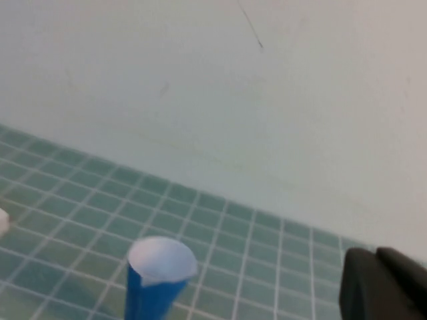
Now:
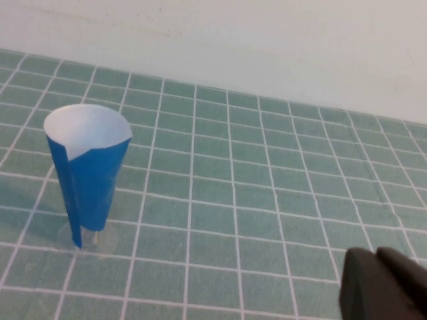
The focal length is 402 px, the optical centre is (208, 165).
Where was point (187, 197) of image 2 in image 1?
[230, 318]
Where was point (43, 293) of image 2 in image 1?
out of view
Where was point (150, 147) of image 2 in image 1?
[203, 264]
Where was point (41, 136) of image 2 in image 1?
[111, 239]
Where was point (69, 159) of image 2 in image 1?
[142, 287]
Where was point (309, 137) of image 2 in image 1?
hidden
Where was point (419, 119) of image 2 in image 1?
out of view
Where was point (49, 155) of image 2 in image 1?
[116, 258]
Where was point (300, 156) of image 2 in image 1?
hidden
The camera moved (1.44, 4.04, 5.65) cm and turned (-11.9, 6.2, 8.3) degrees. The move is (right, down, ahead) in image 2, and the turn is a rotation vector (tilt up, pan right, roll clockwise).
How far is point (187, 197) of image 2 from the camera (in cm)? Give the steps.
Match in image 1: (230, 318)
Lens distortion: small
Corrected for the turn = (230, 318) rotated by (11.9, -6.2, -8.3) degrees = (201, 227)
Disparity in y = 227 - 197 = 30 px
Pixels from centre = 227 - 165 = 62 px
Depth = (focal length × move down - pixels from centre × move ahead) / disparity = (402 × 4.04 - 62 × 5.65) / 30 = (1624.08 - 350.3) / 30 = 1273.78 / 30 = 42.5 cm
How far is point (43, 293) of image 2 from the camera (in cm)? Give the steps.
Match in image 1: out of view, so can't triangulate
Depth by eye ≈ 31.0 cm
